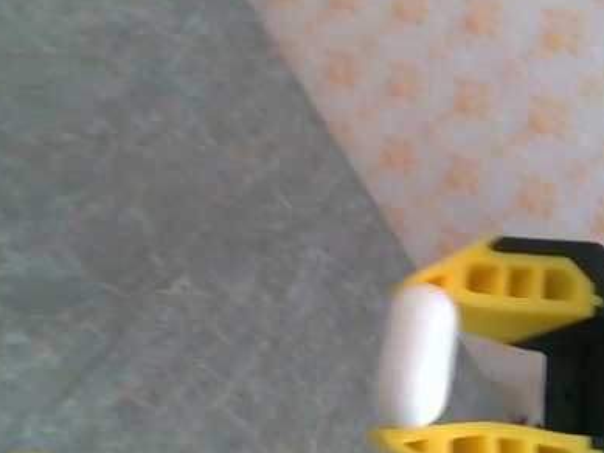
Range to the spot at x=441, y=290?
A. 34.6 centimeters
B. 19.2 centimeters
B. 19.2 centimeters
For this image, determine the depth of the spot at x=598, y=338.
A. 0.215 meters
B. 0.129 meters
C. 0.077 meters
A. 0.215 meters
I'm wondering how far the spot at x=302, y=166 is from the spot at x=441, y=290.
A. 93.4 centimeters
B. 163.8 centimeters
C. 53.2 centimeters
C. 53.2 centimeters
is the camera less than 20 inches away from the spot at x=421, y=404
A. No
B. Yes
B. Yes
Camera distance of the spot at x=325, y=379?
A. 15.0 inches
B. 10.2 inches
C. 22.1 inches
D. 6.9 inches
C. 22.1 inches
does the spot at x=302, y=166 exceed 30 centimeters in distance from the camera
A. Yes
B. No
A. Yes
